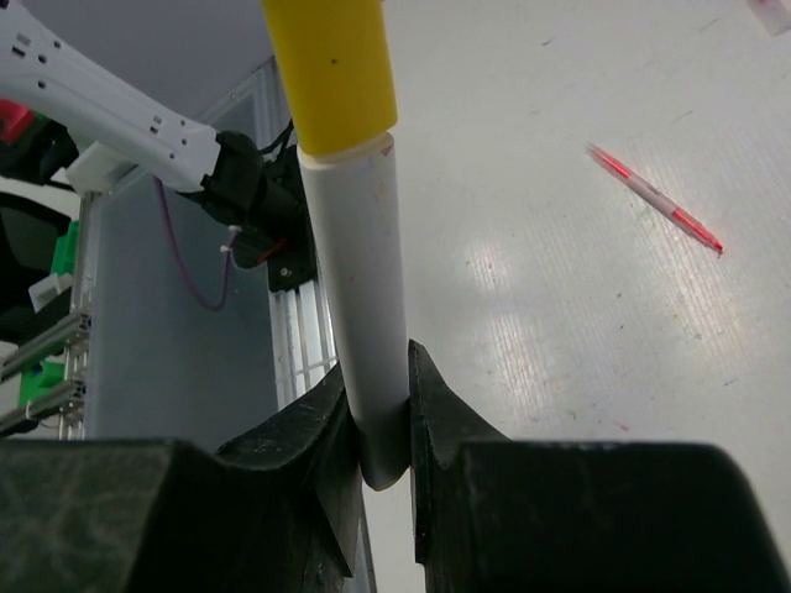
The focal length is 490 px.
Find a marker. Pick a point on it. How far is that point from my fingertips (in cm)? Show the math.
Where the fingertips would meet: at (388, 354), depth: about 14.9 cm
Marker: at (663, 204), depth: about 38.8 cm
Ahead = object depth - fingertip depth = 38.8 - 14.9 = 23.9 cm
Right of the fingertips: about 21.2 cm
Down from the fingertips: about -9.1 cm
Straight-line distance = sqrt(ahead^2 + right^2 + down^2) = sqrt(23.9^2 + 21.2^2 + (-9.1)^2) = 33.2 cm
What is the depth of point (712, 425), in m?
0.34
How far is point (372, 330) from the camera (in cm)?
8.6
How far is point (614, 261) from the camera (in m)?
0.40
